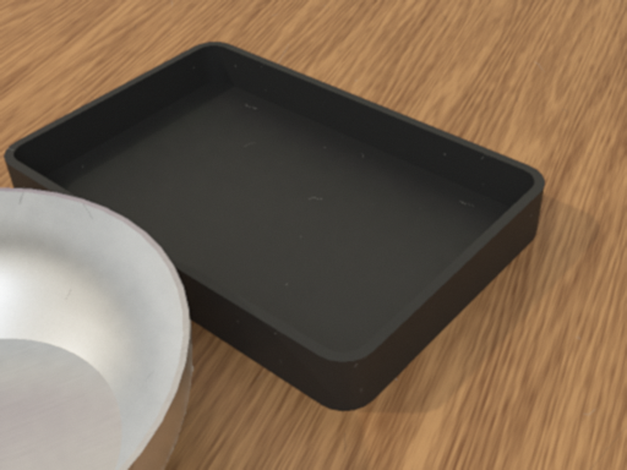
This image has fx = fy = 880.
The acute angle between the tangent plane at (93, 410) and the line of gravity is 90 deg.
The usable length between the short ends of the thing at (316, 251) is 15.7 cm.
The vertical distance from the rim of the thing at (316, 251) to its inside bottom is 1.7 cm.
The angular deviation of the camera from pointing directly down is 50 deg.
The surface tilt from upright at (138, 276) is 16 deg.
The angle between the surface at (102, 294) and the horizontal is 55 deg.
